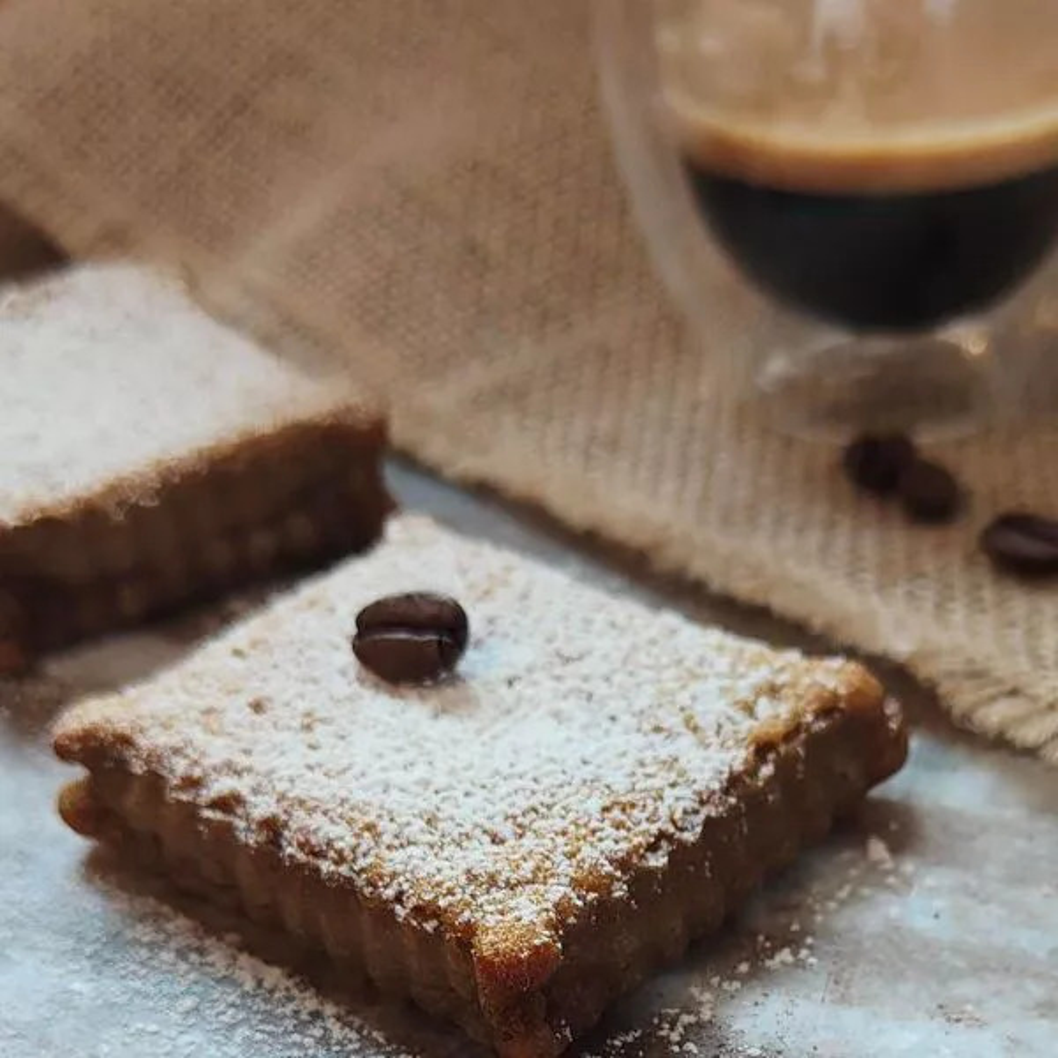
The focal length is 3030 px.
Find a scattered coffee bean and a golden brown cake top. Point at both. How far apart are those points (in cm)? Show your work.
Scattered coffee bean: at (411, 637), depth ≈ 28.6 cm
Golden brown cake top: at (466, 750), depth ≈ 27.6 cm
Gap in the image plane ≈ 1.1 cm
Depth gap = 28.6 − 27.6 = 1.0 cm
Straight-line distance = √(gap in the image plane² + depth gap²) = √(1.1² + 1.0²) = 1.5 cm
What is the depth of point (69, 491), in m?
0.310
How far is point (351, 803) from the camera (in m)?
0.269
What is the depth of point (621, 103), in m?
0.367
